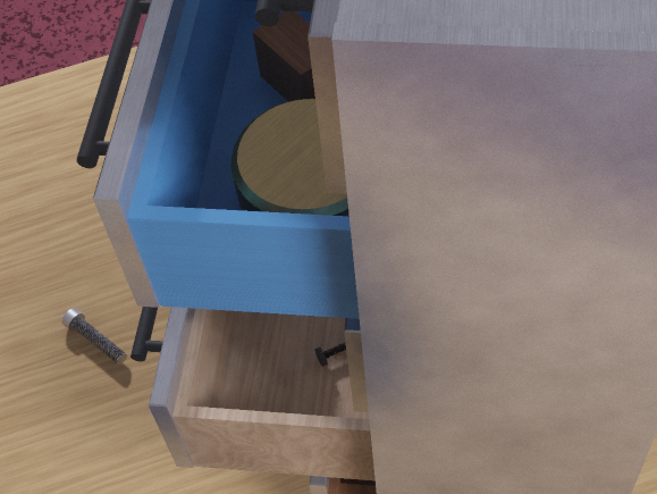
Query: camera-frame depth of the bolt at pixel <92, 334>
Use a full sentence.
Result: From where the picture was taken, the bolt at pixel <92, 334> is about 977 millimetres away.
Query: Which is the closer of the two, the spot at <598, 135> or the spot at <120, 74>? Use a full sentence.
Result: When the spot at <598, 135> and the spot at <120, 74> are compared by distance to the camera, the closer is the spot at <598, 135>.
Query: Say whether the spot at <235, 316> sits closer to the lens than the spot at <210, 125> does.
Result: No
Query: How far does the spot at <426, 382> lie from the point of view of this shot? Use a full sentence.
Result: Looking through the camera, the spot at <426, 382> is about 604 millimetres away.
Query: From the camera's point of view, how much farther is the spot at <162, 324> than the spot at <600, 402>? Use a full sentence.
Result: Behind the spot at <600, 402>, at a greater camera distance, sits the spot at <162, 324>, by 394 millimetres.
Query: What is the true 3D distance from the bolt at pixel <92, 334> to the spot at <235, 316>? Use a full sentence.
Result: The distance of the bolt at pixel <92, 334> from the spot at <235, 316> is about 188 millimetres.
